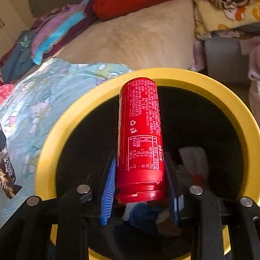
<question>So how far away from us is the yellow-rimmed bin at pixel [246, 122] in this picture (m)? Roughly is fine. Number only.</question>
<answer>0.15</answer>
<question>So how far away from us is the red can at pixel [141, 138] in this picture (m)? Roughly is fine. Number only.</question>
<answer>0.11</answer>
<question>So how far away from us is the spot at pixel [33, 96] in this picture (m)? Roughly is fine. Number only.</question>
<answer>0.47</answer>
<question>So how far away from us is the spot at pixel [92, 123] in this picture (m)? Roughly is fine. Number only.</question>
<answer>0.27</answer>
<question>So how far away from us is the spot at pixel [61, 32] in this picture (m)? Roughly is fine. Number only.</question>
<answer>0.70</answer>
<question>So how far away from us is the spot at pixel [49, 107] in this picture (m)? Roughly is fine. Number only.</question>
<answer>0.37</answer>
